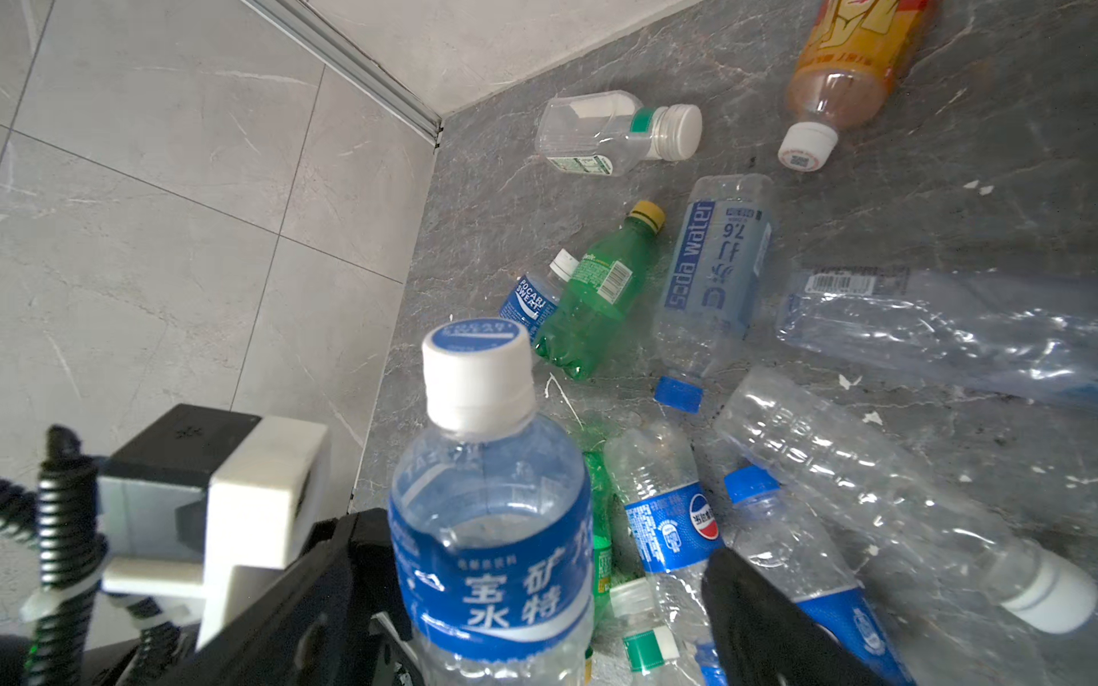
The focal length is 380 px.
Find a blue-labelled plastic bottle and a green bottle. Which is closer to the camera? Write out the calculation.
Blue-labelled plastic bottle: pixel (711, 287), depth ≈ 26.4 cm
Green bottle: pixel (577, 334), depth ≈ 32.6 cm
Comparison: 26.4 < 32.6
Answer: blue-labelled plastic bottle
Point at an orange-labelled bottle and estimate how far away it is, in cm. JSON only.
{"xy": [867, 34], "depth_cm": 23.4}
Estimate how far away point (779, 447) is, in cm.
22.1
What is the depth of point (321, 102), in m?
0.605
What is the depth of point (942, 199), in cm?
23.9
